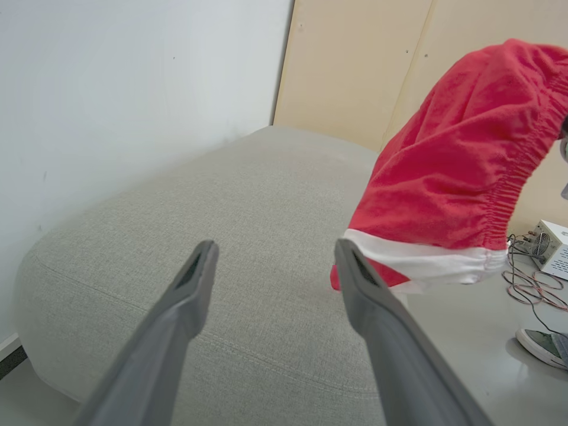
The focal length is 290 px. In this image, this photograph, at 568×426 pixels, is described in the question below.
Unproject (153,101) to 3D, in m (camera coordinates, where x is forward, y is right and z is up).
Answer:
(0.689, -0.316, 0.271)

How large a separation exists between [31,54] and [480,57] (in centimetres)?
57.0

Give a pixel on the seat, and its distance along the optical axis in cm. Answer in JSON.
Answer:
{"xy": [222, 195], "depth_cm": 51.3}

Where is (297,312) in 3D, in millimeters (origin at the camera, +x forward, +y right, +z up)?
(340, 16, -119)

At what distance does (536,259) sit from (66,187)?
1774 millimetres

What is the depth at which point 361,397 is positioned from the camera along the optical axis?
0.970 ft

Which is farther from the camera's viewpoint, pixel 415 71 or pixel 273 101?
pixel 273 101

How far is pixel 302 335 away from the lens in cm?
32.1

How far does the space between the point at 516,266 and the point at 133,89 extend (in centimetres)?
157.5

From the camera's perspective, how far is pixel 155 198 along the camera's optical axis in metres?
0.476

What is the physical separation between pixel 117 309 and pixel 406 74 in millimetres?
1424

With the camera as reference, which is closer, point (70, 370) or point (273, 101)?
point (70, 370)

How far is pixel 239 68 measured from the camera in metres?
1.054

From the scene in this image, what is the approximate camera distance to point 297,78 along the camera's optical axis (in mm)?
1379

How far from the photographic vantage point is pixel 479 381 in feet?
2.299

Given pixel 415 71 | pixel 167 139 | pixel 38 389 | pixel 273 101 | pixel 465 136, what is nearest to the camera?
pixel 465 136

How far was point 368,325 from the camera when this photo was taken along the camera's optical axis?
79mm

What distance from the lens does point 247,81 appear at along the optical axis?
3.753 ft
